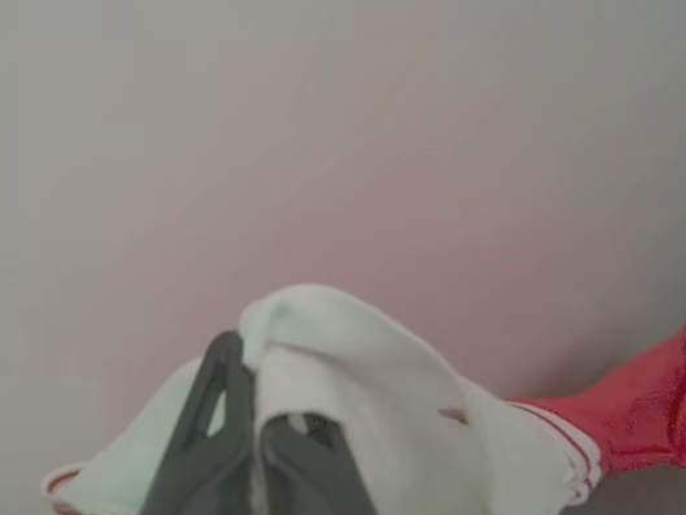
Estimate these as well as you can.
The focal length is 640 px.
- closer one (the spot at (571,74), the spot at (36,126)): The spot at (36,126)
- greater camera distance (the spot at (238,219), the spot at (672,95)): The spot at (672,95)
- spatial distance the spot at (571,74) to the spot at (499,283): 11.8 cm
- Euclidean the spot at (238,219)–the spot at (237,54): 7.3 cm
- the spot at (36,126) ↔ the spot at (183,68) distance: 6.0 cm
- range to the spot at (237,54): 24.6 cm
- depth reading for the spot at (183,68): 24.1 cm
- viewer distance to the spot at (499,283): 37.2 cm
